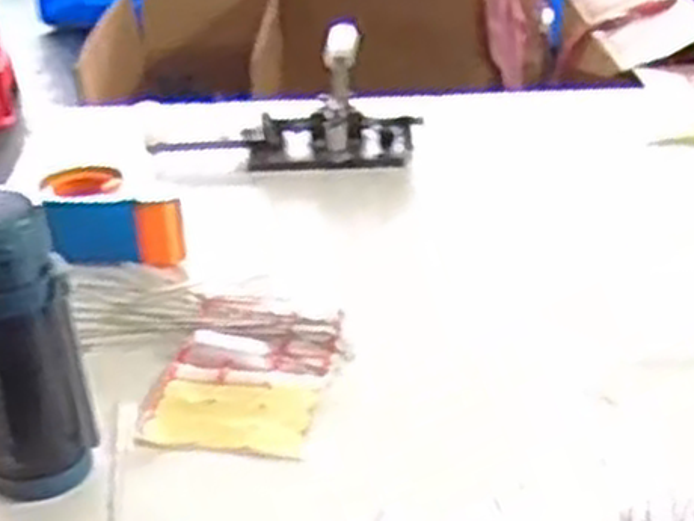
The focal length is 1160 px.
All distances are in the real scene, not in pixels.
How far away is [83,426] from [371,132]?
0.51 meters

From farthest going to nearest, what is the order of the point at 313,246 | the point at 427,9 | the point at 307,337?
the point at 427,9, the point at 313,246, the point at 307,337

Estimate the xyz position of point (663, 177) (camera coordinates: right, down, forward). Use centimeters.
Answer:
(30.7, -8.0, 114.5)

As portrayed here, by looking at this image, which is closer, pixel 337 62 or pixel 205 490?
pixel 205 490

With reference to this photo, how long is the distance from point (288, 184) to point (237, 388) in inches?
13.98

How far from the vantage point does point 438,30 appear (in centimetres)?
214.2

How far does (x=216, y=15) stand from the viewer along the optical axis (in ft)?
7.29

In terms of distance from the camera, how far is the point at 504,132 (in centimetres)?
116.3

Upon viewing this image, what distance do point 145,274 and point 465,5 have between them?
134.1 centimetres

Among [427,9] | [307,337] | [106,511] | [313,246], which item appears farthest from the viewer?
[427,9]

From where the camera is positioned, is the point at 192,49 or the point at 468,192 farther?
the point at 192,49

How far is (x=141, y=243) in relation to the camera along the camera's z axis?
94.9 cm

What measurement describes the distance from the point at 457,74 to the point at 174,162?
3.717ft

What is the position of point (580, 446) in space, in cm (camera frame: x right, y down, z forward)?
(14.5, 11.6, 72.1)

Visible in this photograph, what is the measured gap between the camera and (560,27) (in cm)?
239.6

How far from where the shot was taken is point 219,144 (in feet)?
3.73

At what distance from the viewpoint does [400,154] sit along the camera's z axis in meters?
1.14

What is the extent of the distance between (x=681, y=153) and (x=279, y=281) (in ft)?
1.36

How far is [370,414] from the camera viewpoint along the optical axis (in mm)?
785

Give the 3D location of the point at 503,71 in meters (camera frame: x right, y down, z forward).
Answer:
(0.287, -0.347, 2.171)

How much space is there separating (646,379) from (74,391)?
0.38 m

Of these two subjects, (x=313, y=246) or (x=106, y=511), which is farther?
(x=313, y=246)

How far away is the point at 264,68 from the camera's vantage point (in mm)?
1898
